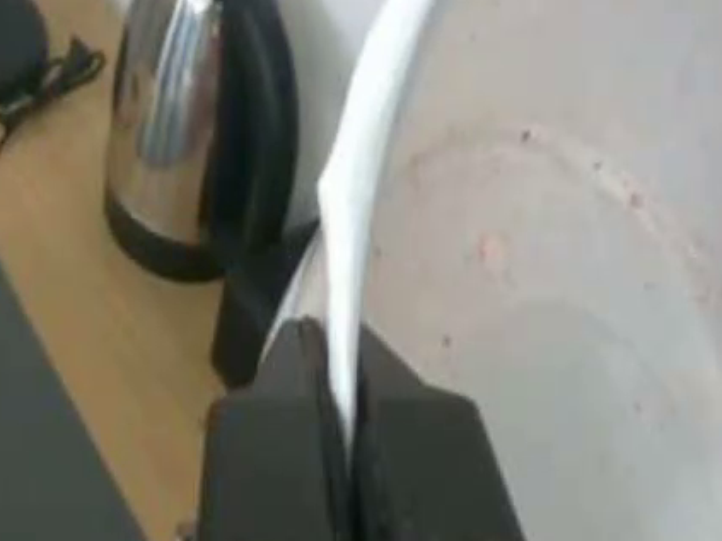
Query: depth of the spot at column 214, row 174
I need it in millimetres.
Result: 715 millimeters.
Query: how far behind the spot at column 420, row 173, depth-wise, is the spot at column 77, row 517 in millimetres?
Result: 430 millimeters.
Query: Check: the spot at column 166, row 79 nearer than 1100 millimeters to camera?
Result: Yep.
